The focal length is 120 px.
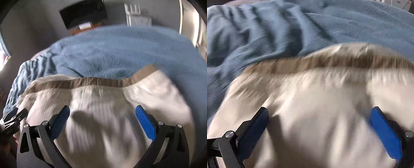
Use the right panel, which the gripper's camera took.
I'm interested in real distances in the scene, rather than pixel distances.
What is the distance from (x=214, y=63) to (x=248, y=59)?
0.11m

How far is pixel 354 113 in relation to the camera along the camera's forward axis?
109 mm

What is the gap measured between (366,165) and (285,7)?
432 millimetres

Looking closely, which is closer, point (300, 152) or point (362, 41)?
point (300, 152)

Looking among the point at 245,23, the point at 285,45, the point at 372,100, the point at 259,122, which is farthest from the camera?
the point at 245,23

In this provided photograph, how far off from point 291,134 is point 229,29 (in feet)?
1.12

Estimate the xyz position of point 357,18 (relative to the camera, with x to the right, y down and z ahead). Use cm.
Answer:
(13.9, -19.5, 31.6)

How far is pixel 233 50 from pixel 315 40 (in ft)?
0.66

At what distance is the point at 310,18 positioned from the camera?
12.16 inches

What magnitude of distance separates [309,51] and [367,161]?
8.65 inches

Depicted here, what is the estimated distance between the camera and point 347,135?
0.10 m

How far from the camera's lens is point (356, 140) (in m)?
0.10

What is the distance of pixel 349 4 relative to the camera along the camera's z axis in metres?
0.33

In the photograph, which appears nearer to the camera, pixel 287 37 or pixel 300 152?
pixel 300 152

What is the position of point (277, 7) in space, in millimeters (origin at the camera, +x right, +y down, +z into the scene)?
(-113, -248, 345)

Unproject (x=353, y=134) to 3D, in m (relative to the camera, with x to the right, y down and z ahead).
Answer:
(0.037, 0.046, 0.099)

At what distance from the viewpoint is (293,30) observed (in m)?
0.28

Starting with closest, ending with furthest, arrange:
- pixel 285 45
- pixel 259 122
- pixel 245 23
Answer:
pixel 259 122
pixel 285 45
pixel 245 23

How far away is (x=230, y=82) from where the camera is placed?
0.21 m

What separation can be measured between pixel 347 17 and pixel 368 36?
92 mm

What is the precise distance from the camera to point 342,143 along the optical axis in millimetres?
96

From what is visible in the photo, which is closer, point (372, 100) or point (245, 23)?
point (372, 100)

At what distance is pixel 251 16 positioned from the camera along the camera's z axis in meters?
0.33
